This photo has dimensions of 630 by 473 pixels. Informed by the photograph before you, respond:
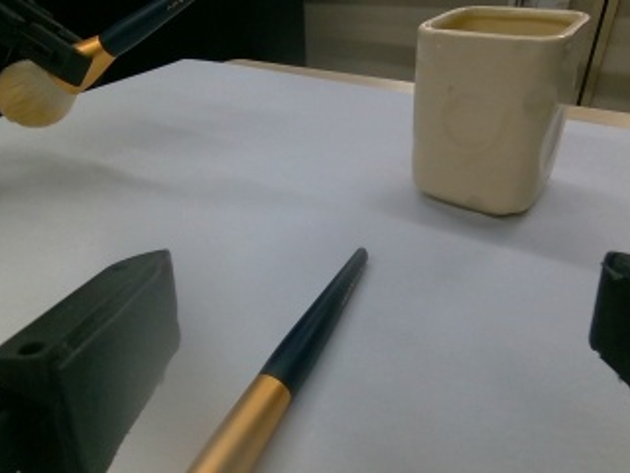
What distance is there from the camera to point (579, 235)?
0.803ft

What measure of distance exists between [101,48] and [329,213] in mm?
199

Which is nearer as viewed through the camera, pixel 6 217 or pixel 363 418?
pixel 363 418

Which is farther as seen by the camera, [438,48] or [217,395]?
[438,48]

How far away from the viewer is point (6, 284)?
26.1 cm

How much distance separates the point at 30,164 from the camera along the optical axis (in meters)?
0.40

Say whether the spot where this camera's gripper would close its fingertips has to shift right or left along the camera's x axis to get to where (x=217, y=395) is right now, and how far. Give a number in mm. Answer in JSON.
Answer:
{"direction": "left", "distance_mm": 58}

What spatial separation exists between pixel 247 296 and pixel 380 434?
0.10 m

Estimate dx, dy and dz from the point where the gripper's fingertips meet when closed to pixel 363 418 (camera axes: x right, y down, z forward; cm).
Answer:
(0.3, 6.6, 5.7)

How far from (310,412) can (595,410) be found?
0.368 ft

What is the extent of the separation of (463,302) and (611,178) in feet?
0.58

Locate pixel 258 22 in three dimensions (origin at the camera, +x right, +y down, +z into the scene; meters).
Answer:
(-0.164, -0.632, 1.273)

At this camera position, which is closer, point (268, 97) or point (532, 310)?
point (532, 310)

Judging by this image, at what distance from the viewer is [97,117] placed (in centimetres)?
49.2

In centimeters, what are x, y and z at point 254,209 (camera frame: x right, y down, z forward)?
(-4.1, -1.9, 30.4)

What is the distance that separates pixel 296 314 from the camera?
0.717ft

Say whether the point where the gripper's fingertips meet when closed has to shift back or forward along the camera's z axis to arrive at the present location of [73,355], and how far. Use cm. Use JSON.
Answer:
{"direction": "back", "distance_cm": 5.2}

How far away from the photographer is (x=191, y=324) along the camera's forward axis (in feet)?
0.72

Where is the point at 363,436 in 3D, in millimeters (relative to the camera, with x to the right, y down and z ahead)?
(19, 77, 163)

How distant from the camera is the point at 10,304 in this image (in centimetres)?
24.7

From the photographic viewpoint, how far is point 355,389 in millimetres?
180

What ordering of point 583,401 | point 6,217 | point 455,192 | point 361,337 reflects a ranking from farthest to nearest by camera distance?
point 6,217, point 455,192, point 361,337, point 583,401

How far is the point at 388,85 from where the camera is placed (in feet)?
1.80

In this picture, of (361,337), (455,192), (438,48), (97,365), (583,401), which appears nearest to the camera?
(97,365)

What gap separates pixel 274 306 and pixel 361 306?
0.148 ft

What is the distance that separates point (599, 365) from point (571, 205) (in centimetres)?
13.1

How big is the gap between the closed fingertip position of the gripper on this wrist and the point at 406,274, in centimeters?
12.7
